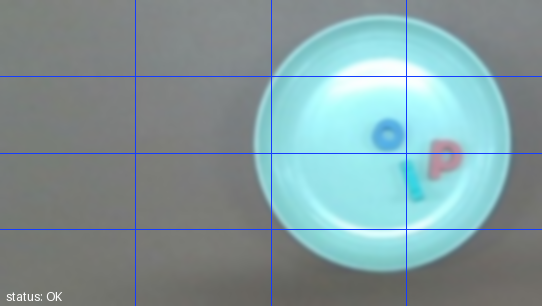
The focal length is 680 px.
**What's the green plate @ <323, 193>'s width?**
198 mm.

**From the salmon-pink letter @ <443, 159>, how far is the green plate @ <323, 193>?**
100 mm.

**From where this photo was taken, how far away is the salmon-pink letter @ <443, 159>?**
539 mm.

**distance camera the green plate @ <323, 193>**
541 mm.

